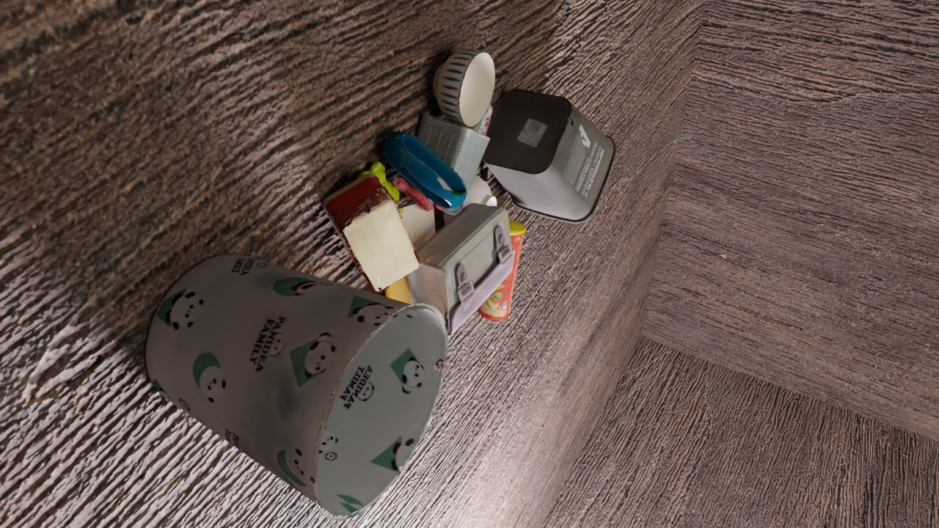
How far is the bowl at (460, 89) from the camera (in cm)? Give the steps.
Edge pixels: (471, 50), (471, 127)
Real span across the view ≈ 12.0 cm
Span in pixels = 127 - 50 = 77 px
Focal length ≈ 670 px
Depth = focal length × real span / span in pixels = 670 × 12.0 / 77 = 104.4 cm
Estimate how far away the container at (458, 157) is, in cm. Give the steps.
Edge pixels: (416, 132), (483, 156)
Real span across the view ≈ 11.0 cm
Span in pixels = √((483 - 416)² + (156 - 132)²) = 71 px
Depth = focal length × real span / span in pixels = 670 × 11.0 / 71 = 103.8 cm
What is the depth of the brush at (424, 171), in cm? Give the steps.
Edge pixels: (387, 137), (462, 204)
Real span across the view ≈ 14.4 cm
Span in pixels = √((462 - 387)² + (204 - 137)²) = 101 px
Depth = focal length × real span / span in pixels = 670 × 14.4 / 101 = 95.5 cm
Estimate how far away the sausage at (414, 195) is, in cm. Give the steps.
Edge pixels: (394, 178), (433, 209)
Real span across the view ≈ 7.6 cm
Span in pixels = √((433 - 394)² + (209 - 178)²) = 50 px
Depth = focal length × real span / span in pixels = 670 × 7.6 / 50 = 101.8 cm
